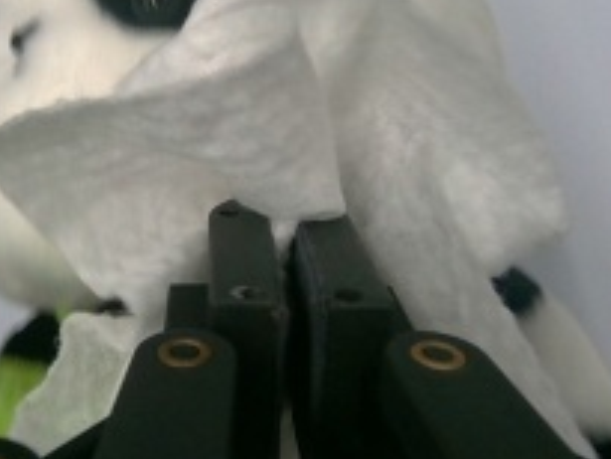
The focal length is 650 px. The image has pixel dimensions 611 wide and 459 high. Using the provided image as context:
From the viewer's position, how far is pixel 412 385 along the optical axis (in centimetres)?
6.7

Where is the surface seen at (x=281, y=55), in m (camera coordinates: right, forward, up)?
(-0.004, 0.092, 0.025)

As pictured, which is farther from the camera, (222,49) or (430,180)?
(430,180)

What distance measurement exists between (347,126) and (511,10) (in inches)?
6.78

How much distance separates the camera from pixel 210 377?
2.61 inches

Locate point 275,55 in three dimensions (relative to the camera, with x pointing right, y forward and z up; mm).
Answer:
(-4, 92, 25)

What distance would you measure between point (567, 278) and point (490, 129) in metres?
0.14

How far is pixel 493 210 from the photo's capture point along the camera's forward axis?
0.378ft

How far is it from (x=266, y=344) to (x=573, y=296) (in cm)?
18.1

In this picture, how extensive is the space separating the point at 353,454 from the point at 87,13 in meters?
0.09

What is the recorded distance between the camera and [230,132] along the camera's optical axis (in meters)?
0.09

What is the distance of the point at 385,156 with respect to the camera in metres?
0.11

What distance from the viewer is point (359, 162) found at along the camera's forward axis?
0.11m

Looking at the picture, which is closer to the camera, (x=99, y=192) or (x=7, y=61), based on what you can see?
(x=99, y=192)

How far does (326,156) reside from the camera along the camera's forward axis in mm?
97

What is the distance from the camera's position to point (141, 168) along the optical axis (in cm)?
9.6

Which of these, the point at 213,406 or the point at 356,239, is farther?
the point at 356,239

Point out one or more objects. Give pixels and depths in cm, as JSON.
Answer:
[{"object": "white wipe", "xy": [278, 126], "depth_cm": 9.4}]
